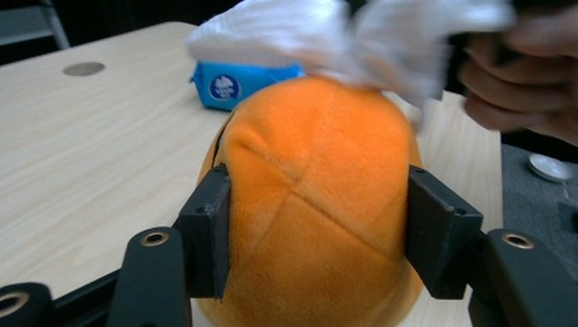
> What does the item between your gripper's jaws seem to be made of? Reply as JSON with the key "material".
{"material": "soft plush fabric"}
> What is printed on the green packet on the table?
The packet is blue, with a round white-and-blue logo.
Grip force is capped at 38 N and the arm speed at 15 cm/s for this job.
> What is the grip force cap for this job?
38 N
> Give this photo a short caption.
Gripper around a plush toy on a table
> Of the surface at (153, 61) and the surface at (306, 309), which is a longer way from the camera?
the surface at (153, 61)
